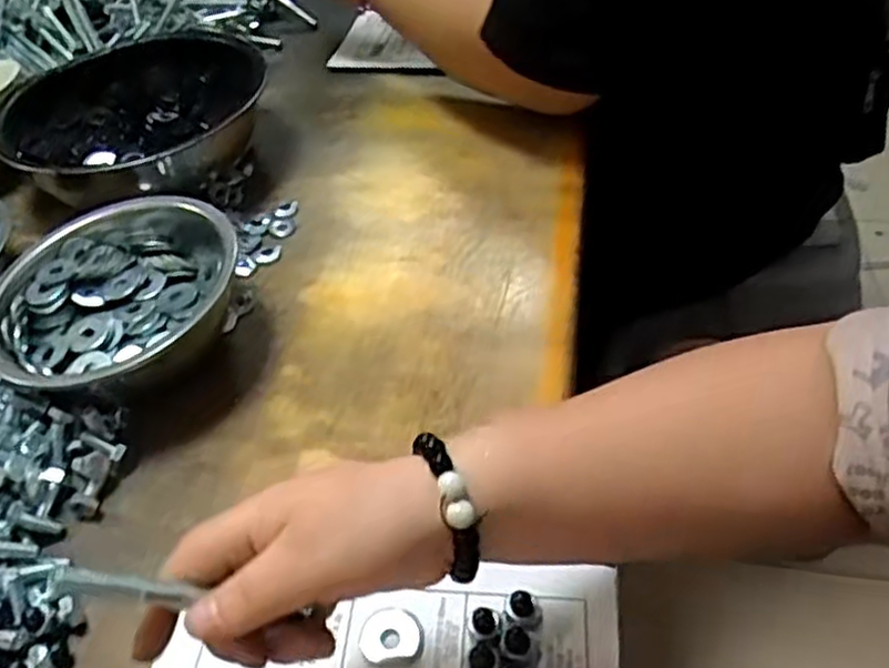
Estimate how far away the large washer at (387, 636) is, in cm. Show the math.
Opposite edges: (359, 638), (424, 638)
True span ~ 3.2 cm
Span in pixels = 424 - 359 = 65 px
Focal length ~ 810 px
Depth = focal length * true span / span in pixels = 810 * 3.2 / 65 = 39.9 cm
